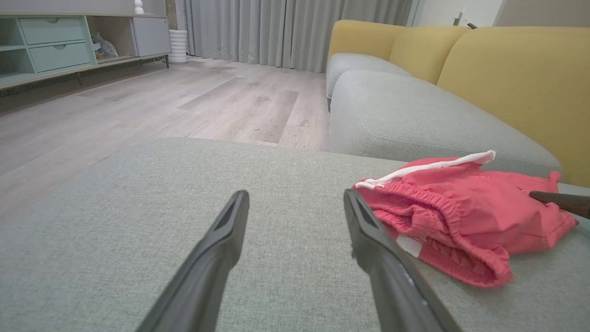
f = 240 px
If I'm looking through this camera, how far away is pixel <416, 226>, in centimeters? Its depth is about 18.0cm.
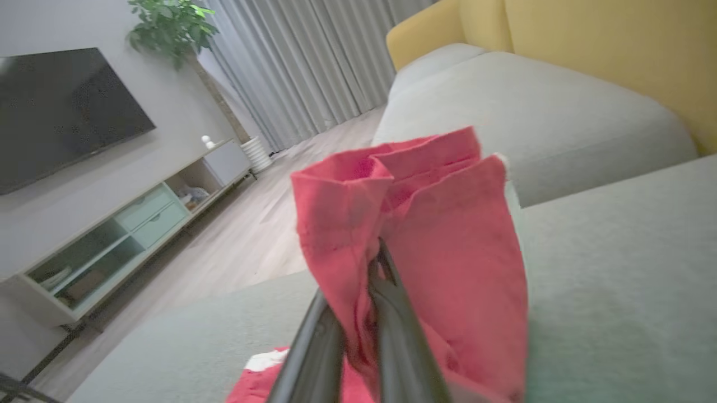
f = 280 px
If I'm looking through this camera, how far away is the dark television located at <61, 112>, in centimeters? Its depth is about 175.4cm.
